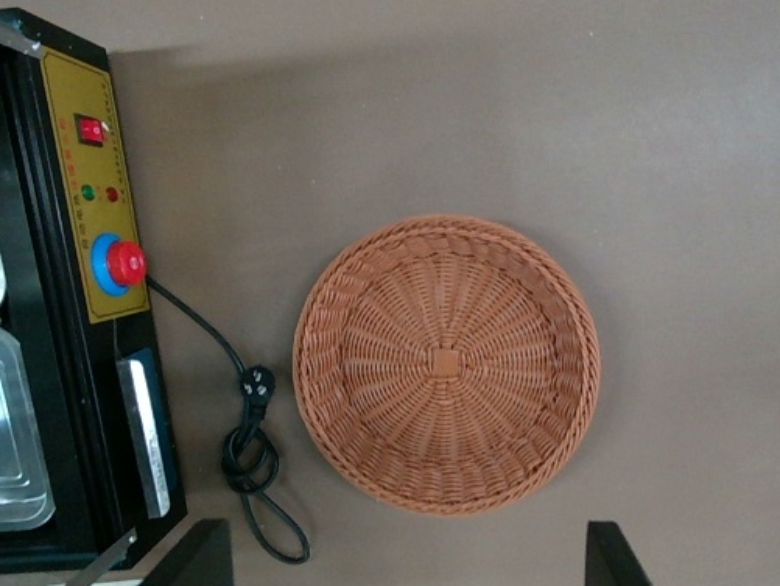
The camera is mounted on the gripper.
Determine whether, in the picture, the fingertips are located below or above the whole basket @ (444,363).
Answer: below
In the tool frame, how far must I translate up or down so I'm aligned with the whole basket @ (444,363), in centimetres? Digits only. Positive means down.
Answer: 5.1
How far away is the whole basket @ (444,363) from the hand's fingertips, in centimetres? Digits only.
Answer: 44.9
